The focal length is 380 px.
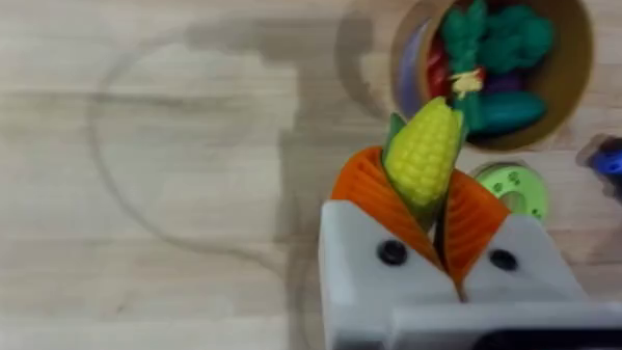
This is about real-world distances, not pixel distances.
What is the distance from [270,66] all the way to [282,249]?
187mm

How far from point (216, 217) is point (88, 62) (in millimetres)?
192

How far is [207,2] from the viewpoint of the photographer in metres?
0.372

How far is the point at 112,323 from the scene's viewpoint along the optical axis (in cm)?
37.3

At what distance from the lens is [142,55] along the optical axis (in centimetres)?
36.8

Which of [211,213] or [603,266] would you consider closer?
[211,213]

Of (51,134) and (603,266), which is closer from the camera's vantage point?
(51,134)

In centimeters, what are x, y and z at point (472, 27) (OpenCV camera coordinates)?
(14.2, -12.9, 33.0)

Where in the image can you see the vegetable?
(425, 149)

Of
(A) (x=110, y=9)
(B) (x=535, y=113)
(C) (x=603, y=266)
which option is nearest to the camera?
(B) (x=535, y=113)

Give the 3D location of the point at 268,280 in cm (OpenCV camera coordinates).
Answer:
(-4.4, 10.9, 39.0)

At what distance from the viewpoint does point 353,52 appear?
1.280ft

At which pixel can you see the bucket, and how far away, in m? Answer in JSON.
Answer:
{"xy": [503, 55], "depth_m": 0.337}

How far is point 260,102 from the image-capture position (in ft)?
1.253

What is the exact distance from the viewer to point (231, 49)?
14.83 inches

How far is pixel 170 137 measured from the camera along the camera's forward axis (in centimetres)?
37.4

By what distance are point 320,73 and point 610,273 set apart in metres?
0.403

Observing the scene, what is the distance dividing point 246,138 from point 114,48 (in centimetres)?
15.2

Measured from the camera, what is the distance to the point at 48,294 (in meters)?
0.366
